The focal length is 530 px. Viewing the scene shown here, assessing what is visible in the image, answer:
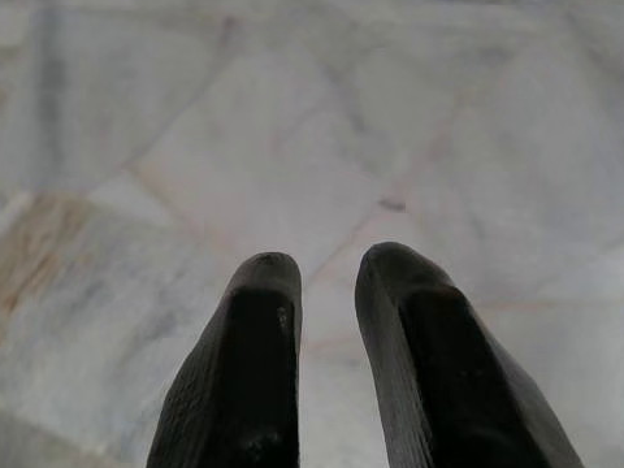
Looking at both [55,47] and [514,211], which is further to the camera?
[55,47]

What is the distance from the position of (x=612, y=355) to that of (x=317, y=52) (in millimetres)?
585

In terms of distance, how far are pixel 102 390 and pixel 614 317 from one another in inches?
26.77

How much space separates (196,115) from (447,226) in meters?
0.41

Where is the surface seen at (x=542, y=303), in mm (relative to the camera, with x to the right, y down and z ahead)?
(292, 88, 678)

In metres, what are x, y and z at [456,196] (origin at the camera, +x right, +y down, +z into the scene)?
(0.198, -0.050, 0.729)

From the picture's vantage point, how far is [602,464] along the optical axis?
63.0 cm

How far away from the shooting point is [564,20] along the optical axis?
831 mm

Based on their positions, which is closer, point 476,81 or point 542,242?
point 542,242

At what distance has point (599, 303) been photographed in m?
0.67

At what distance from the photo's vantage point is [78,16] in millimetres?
869

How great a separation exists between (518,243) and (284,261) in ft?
2.14

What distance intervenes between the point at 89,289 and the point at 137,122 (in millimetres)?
270

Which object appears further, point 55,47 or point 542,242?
point 55,47

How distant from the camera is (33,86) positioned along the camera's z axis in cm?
85.4

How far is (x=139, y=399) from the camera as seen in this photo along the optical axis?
2.337ft

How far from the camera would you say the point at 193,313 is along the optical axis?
0.73 metres

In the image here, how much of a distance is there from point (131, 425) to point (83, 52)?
597 mm

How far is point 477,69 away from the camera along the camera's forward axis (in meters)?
0.81

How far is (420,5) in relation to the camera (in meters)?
0.83

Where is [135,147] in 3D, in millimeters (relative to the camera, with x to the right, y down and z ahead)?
(-277, -135, 815)
